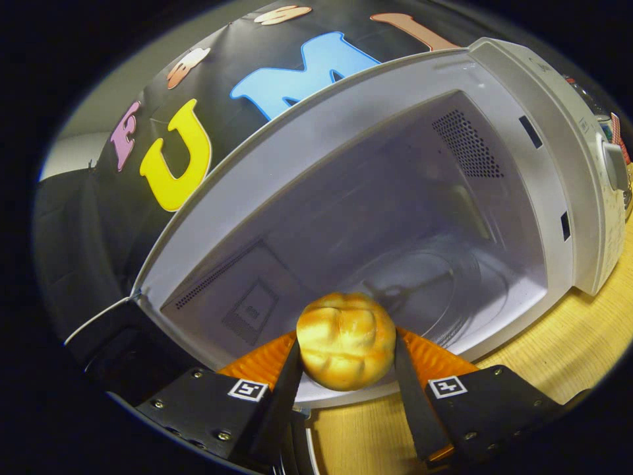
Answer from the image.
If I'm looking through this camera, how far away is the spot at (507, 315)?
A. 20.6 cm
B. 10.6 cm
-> B
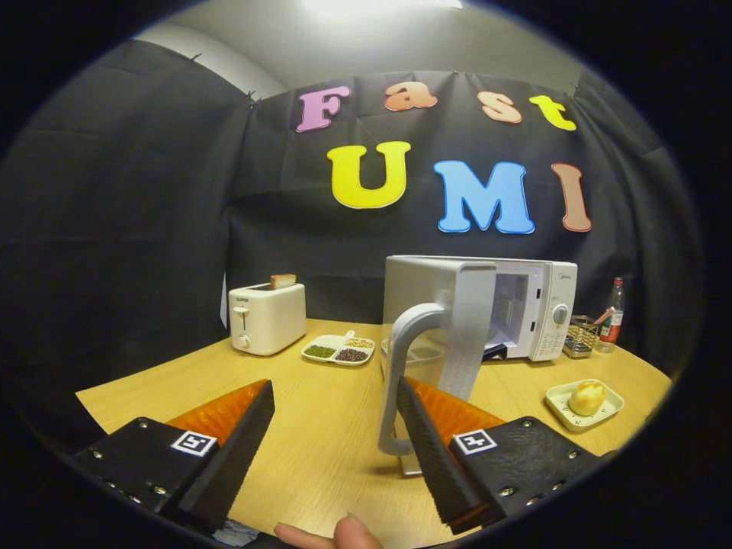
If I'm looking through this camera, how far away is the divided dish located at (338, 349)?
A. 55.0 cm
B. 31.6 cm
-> A
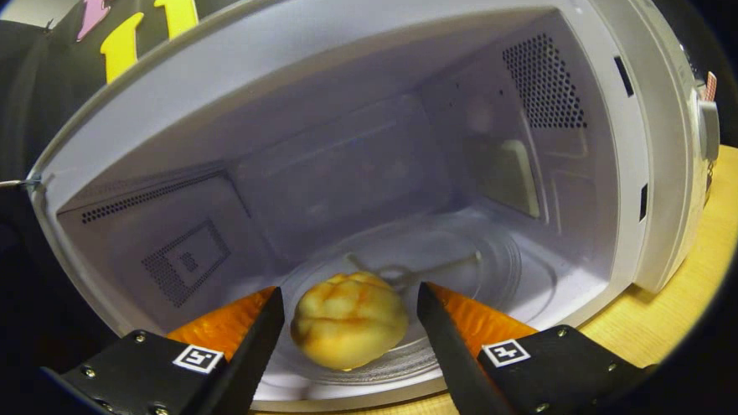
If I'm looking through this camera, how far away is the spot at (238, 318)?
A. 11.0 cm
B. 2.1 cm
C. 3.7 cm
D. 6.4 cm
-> A
